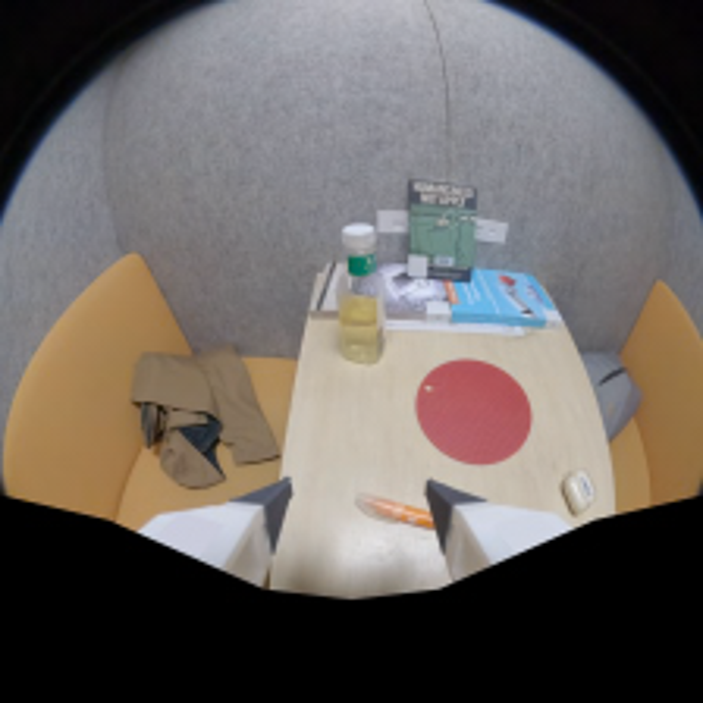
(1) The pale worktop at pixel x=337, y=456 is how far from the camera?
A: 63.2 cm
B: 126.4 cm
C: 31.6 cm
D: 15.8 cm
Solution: C: 31.6 cm
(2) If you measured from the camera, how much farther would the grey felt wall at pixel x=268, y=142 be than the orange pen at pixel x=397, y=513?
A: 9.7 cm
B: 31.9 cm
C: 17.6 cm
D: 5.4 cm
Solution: C: 17.6 cm
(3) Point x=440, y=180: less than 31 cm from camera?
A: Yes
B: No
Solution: B: No
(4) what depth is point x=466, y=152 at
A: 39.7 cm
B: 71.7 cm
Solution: A: 39.7 cm
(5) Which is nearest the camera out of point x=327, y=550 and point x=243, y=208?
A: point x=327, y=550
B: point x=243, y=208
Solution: A: point x=327, y=550
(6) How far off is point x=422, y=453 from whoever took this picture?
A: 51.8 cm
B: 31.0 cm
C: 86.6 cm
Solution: B: 31.0 cm
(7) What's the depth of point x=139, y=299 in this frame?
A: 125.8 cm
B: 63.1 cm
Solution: B: 63.1 cm
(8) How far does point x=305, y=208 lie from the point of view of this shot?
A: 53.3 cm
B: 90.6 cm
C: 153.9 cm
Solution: A: 53.3 cm
